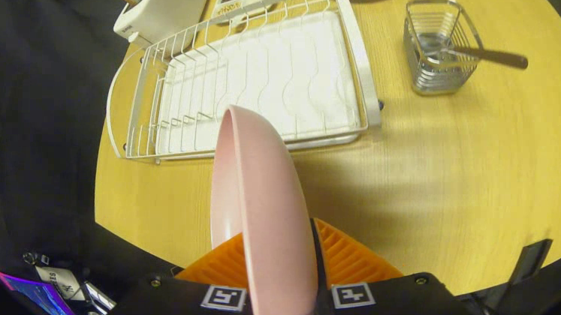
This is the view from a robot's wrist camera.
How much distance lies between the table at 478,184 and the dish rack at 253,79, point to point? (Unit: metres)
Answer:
0.373 m
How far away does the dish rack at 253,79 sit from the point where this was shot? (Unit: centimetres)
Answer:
38.3 cm
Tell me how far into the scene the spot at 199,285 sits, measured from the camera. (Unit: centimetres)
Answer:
7.6 cm
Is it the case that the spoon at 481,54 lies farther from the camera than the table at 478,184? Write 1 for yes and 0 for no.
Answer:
0
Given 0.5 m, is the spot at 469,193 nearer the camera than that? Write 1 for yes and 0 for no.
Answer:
1
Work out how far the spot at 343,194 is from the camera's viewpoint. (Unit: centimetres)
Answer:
29.2 cm
